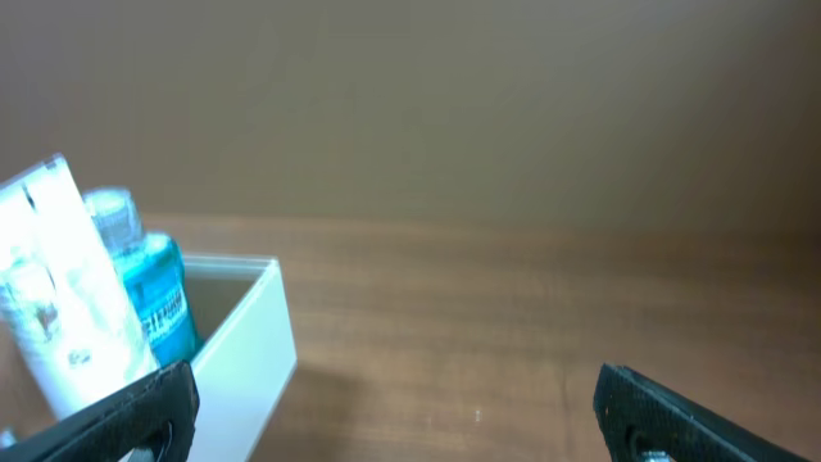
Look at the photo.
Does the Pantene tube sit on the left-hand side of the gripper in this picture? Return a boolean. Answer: True
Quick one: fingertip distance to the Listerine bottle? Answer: Around 24.9 centimeters.
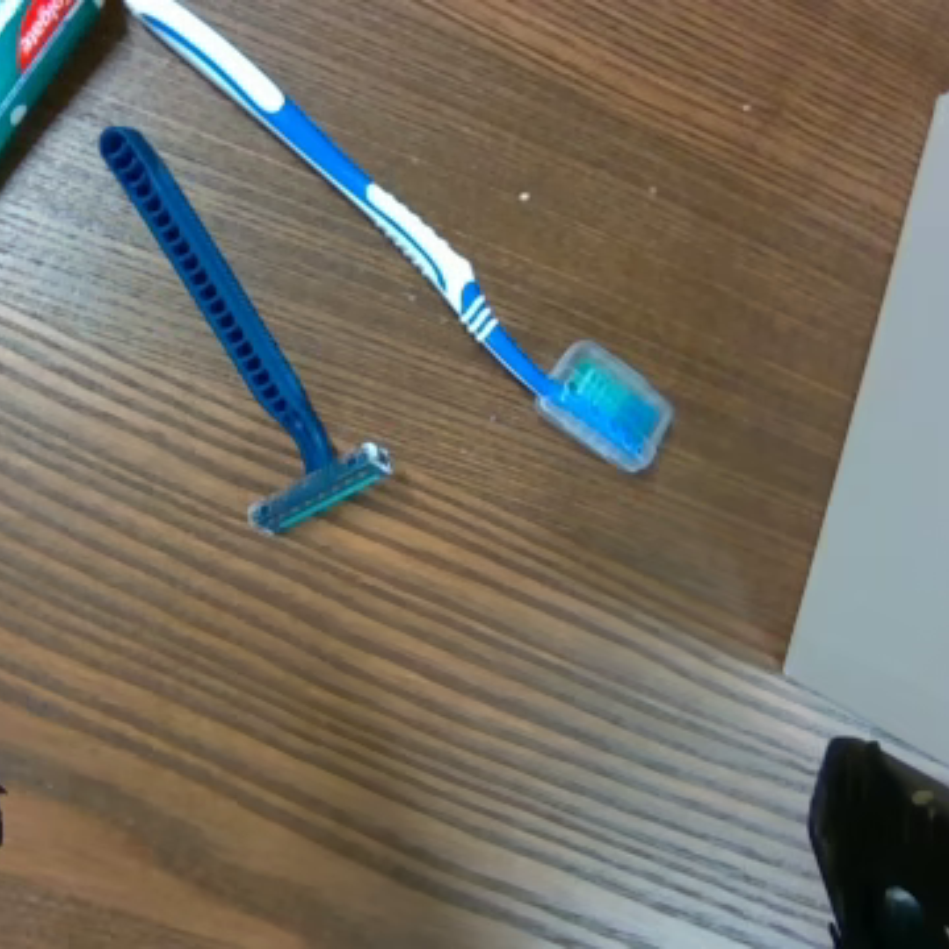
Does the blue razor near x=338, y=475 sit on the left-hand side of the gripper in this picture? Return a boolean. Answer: True
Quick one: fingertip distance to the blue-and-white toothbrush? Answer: Around 16.4 centimeters.
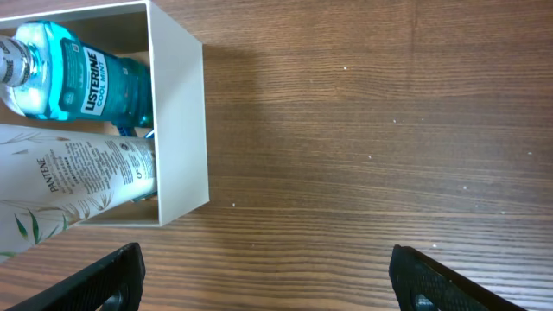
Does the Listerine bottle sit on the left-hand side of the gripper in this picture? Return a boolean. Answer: True
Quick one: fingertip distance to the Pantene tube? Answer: Around 15.0 centimeters.
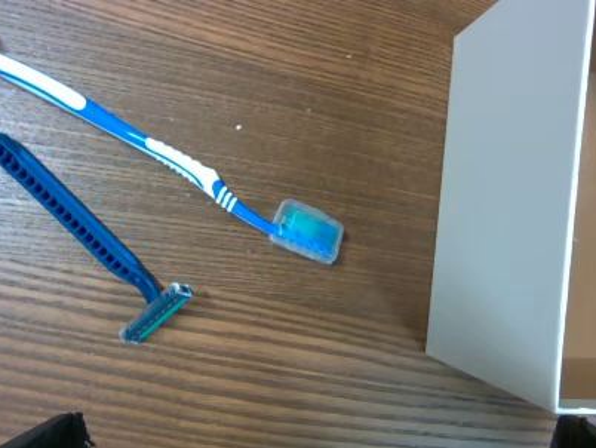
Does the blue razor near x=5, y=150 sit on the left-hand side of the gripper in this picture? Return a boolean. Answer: True
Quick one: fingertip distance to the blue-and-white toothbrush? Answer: Around 15.5 centimeters.
